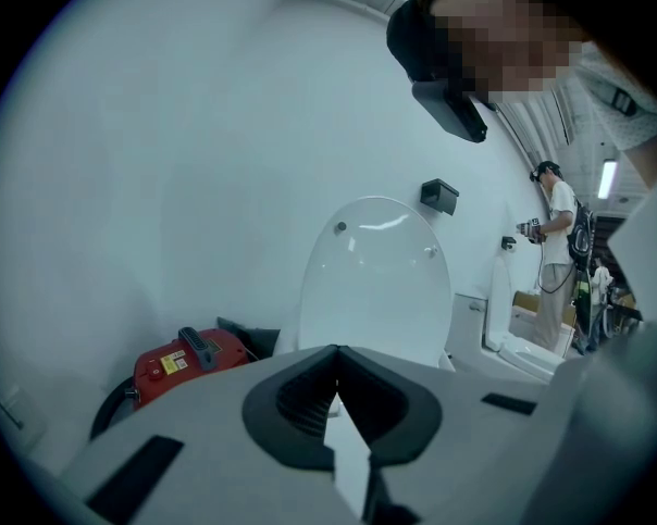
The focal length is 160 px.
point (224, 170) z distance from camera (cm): 49
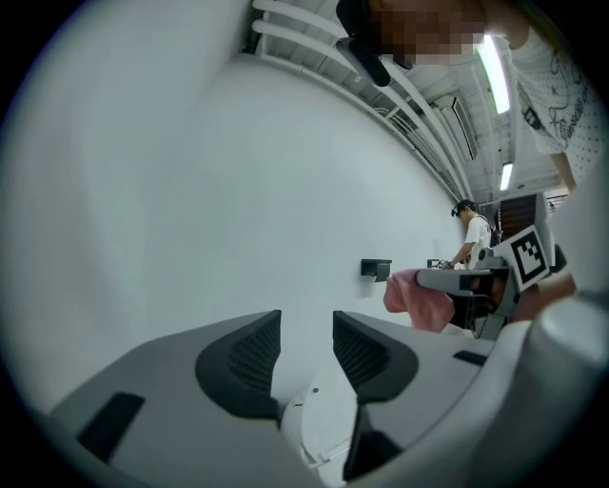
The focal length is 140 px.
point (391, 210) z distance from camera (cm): 105
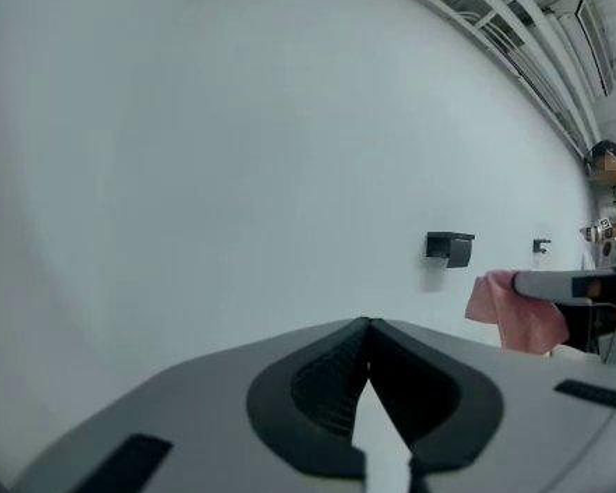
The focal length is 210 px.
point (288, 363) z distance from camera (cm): 8
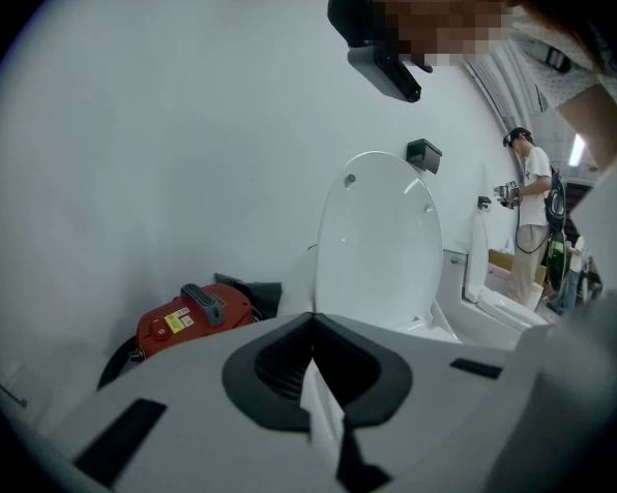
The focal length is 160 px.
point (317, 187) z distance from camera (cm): 57
